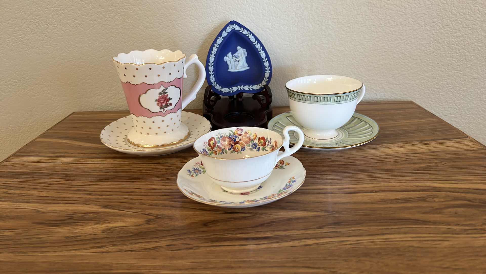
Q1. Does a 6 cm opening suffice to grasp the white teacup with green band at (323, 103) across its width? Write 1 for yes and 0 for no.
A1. 0

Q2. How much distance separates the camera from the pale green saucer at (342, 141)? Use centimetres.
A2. 62.4 cm

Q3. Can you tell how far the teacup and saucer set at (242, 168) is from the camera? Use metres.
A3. 0.489 m

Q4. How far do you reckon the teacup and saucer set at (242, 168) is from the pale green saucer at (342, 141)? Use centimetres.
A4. 19.0 cm

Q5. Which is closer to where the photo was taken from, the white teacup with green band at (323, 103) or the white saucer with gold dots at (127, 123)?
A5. the white teacup with green band

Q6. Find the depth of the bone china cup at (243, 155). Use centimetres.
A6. 55.3 cm

